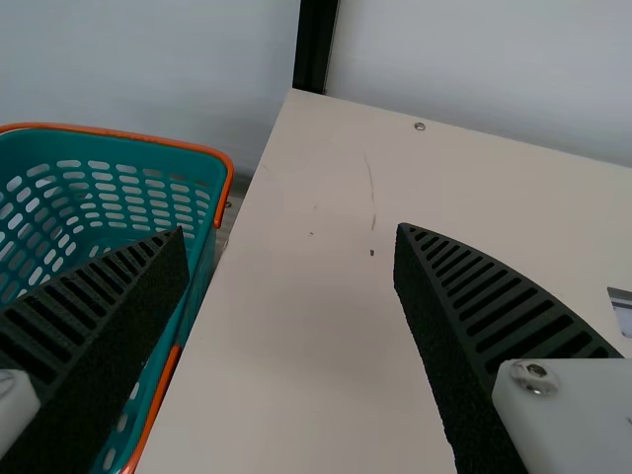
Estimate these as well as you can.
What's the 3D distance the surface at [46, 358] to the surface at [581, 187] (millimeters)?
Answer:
538
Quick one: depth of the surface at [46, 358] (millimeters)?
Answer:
74
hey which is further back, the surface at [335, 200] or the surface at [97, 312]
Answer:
surface at [335, 200]
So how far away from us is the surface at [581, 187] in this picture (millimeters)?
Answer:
457
